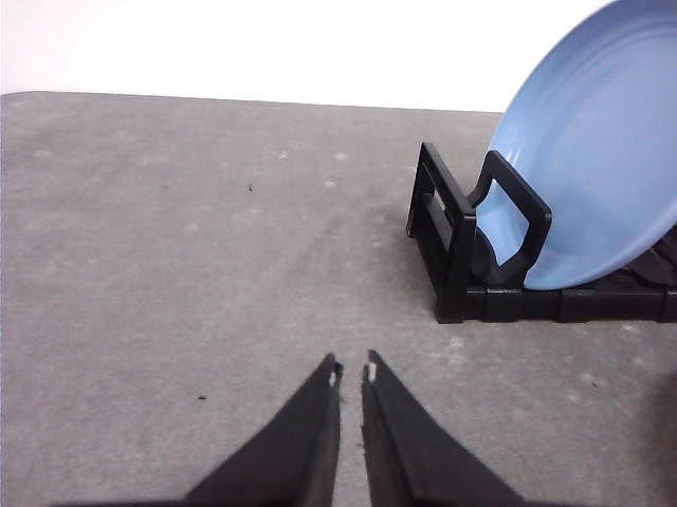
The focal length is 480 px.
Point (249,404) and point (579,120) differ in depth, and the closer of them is point (249,404).
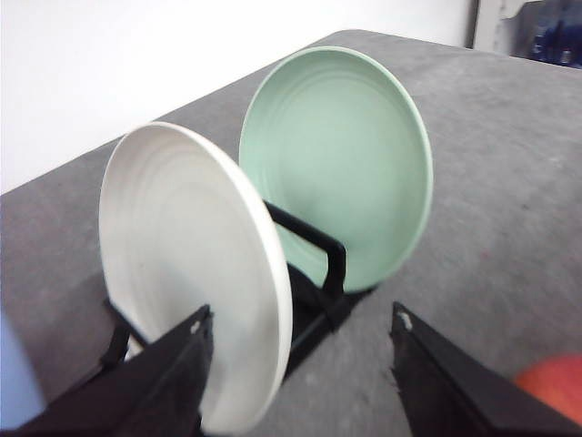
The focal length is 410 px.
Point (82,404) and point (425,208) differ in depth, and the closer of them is point (82,404).
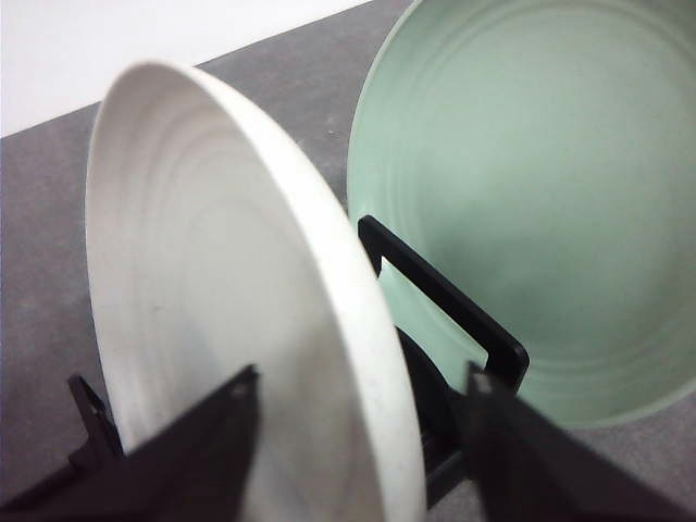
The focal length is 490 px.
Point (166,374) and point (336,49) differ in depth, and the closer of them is point (166,374).
